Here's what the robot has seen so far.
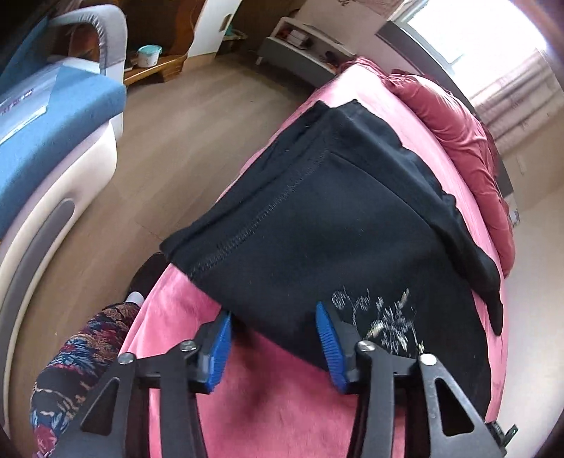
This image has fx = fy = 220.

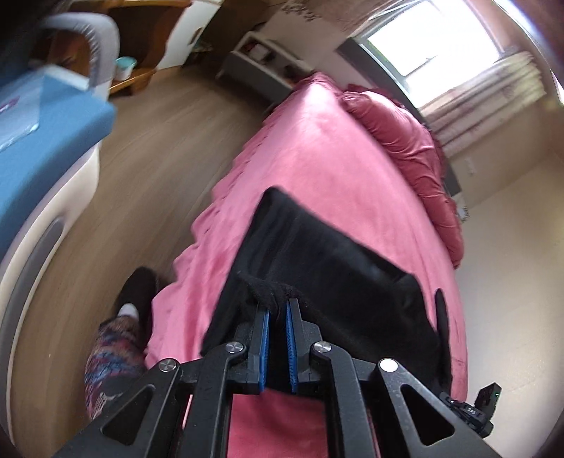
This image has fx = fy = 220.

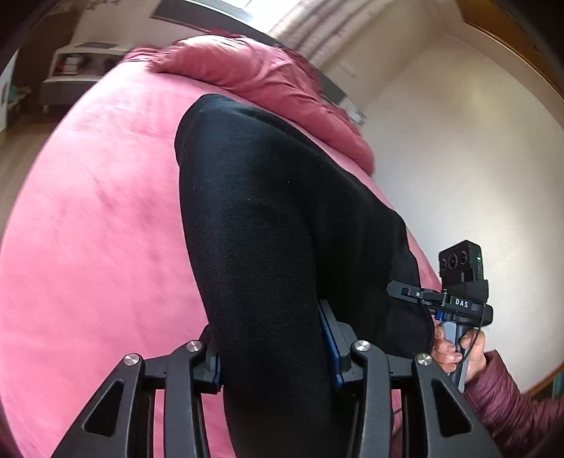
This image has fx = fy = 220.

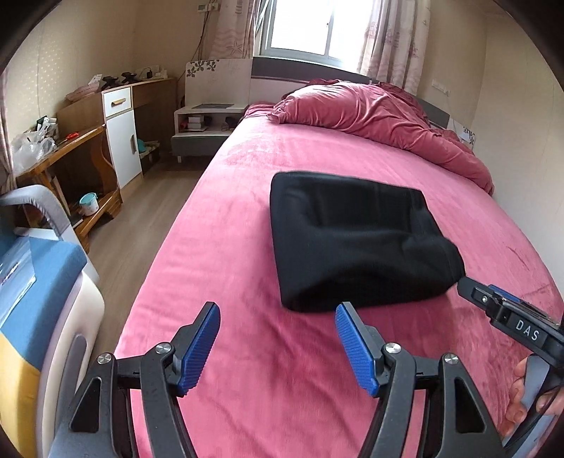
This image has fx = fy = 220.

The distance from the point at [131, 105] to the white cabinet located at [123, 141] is 24.1 cm.
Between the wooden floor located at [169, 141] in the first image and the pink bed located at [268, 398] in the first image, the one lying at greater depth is the wooden floor.
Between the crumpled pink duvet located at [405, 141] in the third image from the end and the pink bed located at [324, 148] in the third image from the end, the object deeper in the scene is the crumpled pink duvet.
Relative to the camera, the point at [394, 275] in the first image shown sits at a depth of 16.0 cm.
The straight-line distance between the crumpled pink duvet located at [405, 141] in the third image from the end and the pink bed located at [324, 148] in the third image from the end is 81.5 cm.
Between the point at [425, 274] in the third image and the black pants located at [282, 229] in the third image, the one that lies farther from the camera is the point at [425, 274] in the third image.
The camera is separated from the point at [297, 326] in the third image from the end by 9.4 cm.
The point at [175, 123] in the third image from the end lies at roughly 79.9 cm from the camera.
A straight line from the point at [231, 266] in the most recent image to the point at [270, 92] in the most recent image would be 161.0 cm long.
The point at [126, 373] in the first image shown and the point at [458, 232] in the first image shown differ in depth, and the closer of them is the point at [126, 373] in the first image shown.
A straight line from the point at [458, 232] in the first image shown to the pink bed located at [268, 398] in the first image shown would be 29.2 cm long.
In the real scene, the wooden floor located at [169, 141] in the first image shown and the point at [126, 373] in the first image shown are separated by 79.6 cm, point to point.
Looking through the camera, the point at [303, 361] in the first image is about 11.6 cm away.
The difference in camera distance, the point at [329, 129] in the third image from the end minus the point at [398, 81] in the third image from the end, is -70.8 cm.
